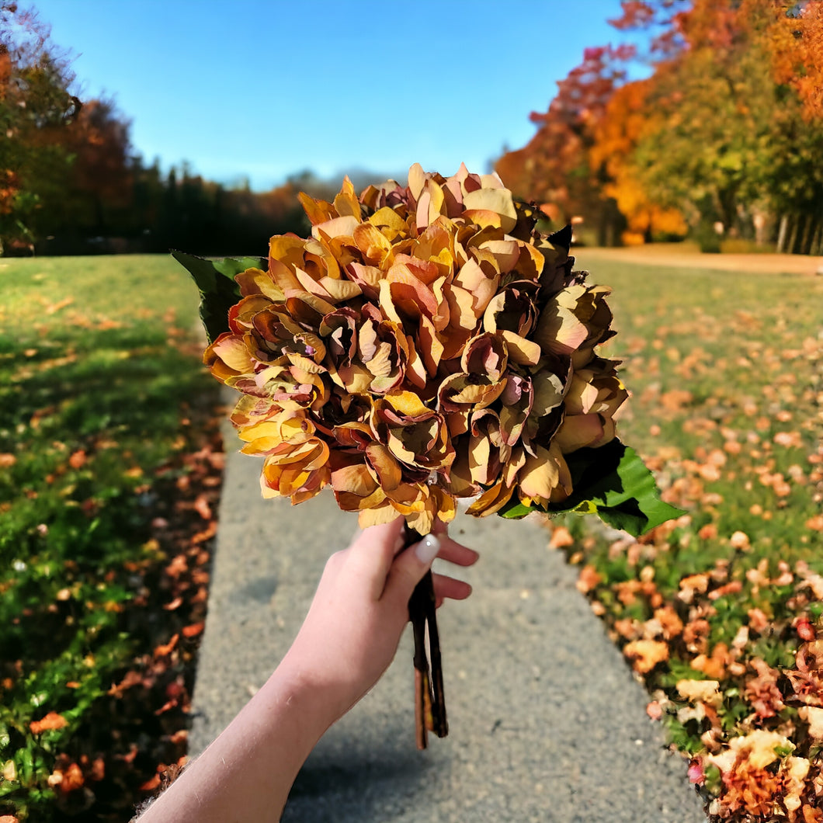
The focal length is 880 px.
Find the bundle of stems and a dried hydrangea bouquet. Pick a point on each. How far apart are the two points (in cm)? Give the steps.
Bundle of stems: pixel (421, 658), depth: about 68.8 cm
Dried hydrangea bouquet: pixel (425, 371), depth: about 51.9 cm
Difference across the image: about 21.6 cm
Depth difference = 68.8 - 51.9 = 16.9 cm
Total distance = sqrt(difference across the image^2 + depth difference^2) = sqrt(21.6^2 + 16.9^2) = 27.4 cm
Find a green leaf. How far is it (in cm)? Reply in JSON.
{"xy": [615, 488], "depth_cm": 54.7}
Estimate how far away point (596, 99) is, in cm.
85.7
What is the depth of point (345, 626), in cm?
62.6
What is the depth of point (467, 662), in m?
1.014
